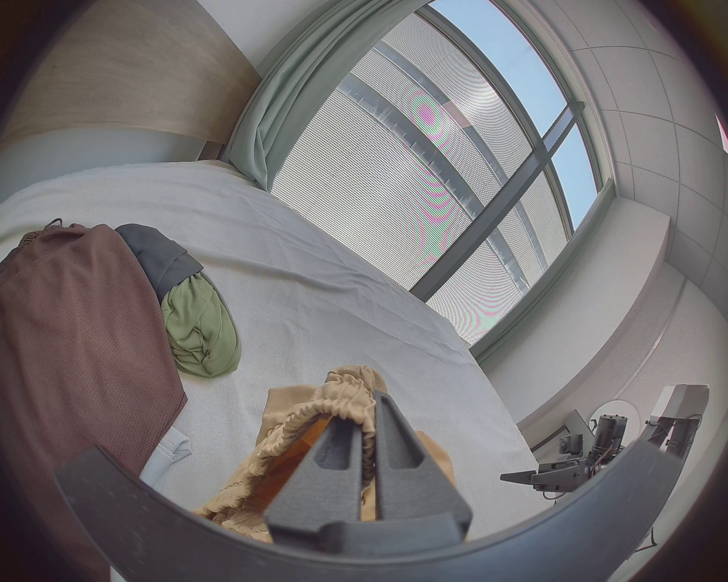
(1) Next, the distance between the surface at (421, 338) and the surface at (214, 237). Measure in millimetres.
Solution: Around 767 mm, point to point.
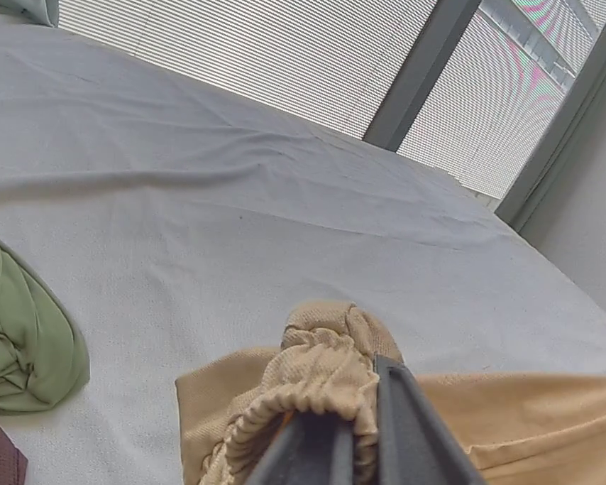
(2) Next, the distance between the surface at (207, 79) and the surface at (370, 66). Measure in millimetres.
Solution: Around 638 mm, point to point.
